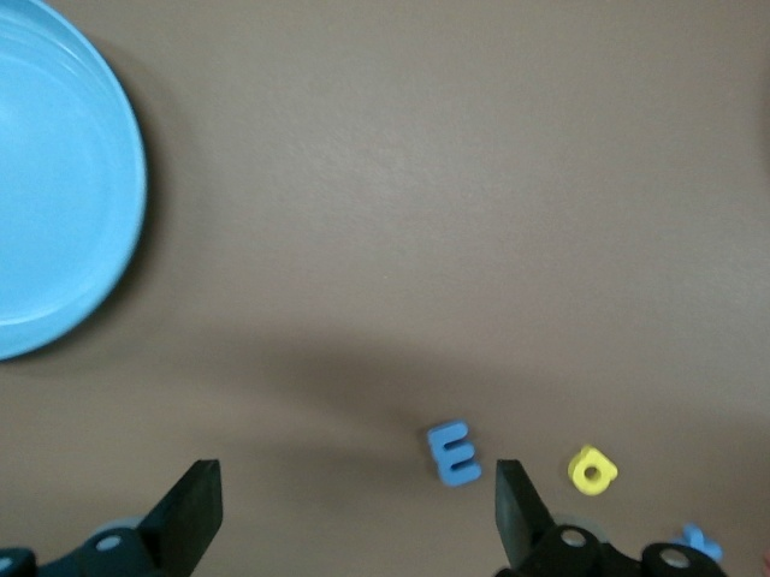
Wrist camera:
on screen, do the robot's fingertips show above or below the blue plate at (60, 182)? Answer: The robot's fingertips appear below the blue plate at (60, 182) in the photo.
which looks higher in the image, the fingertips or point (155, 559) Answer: The fingertips are higher in the image.
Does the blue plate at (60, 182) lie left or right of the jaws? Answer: Left, as far as I can tell.
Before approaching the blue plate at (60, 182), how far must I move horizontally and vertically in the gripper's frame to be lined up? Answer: You'd move 6.7 in left and 4.5 in up.
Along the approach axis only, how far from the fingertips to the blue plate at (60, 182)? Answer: About 4.0 in, forward only.
